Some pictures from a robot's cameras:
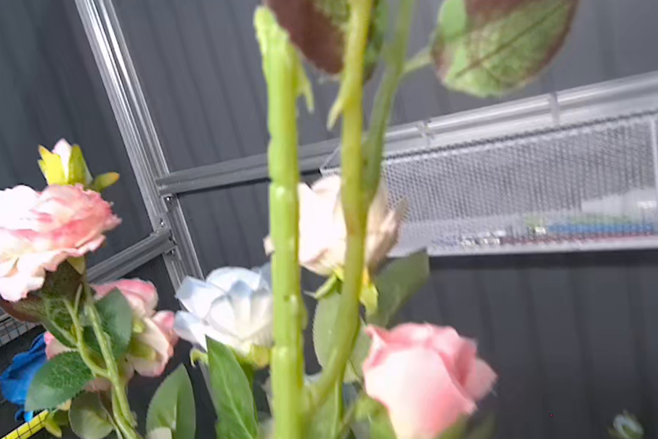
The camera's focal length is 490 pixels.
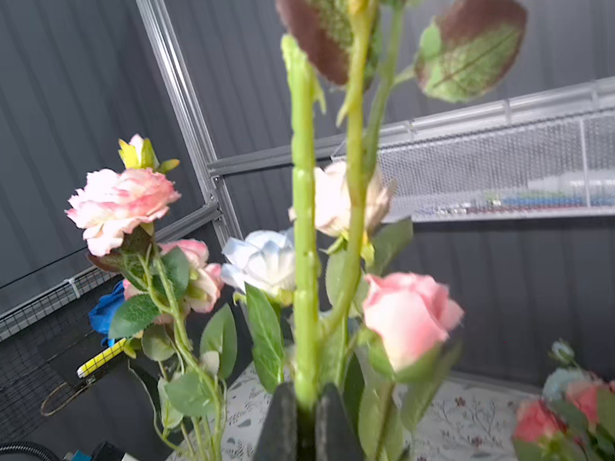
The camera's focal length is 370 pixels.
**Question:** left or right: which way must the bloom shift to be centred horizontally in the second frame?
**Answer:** left

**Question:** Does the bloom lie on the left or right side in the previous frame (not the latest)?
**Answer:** right

